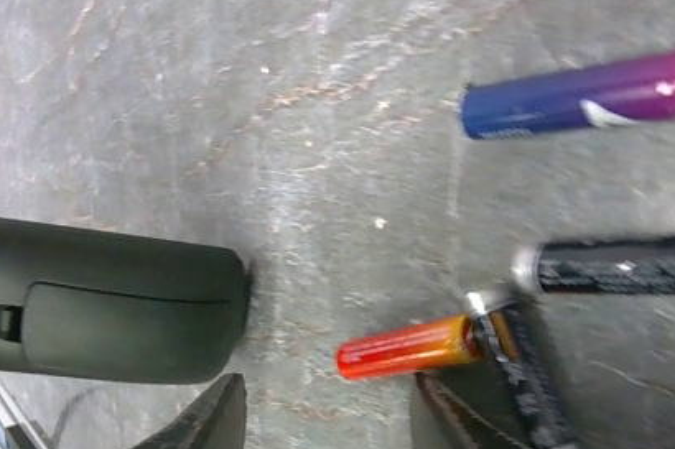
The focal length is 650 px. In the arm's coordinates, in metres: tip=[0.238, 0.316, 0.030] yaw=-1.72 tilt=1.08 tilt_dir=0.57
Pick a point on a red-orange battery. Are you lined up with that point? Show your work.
Red-orange battery: pixel (433, 344)
Spot straight below the gripper: (365, 380)
Error right in the picture: about 0.021 m
Error up in the picture: about 0.013 m
Picture right, in the arm's axes = (cos(yaw), sin(yaw)) = (cos(-1.72), sin(-1.72)) = (-0.149, -0.989)
Picture up, in the arm's axes = (-sin(yaw), cos(yaw)) = (0.989, -0.149)
Move = error right * picture right + error up * picture up = 0.021 * (-0.149, -0.989) + 0.013 * (0.989, -0.149) = (0.010, -0.023) m
New position = tip + move = (0.238, 0.316) + (0.010, -0.023) = (0.248, 0.293) m
Length of the move = sqrt(0.010^2 + (-0.023)^2) = 0.025 m
Lined up (within 0.02 m)? 0.025 >= 0.02, so no
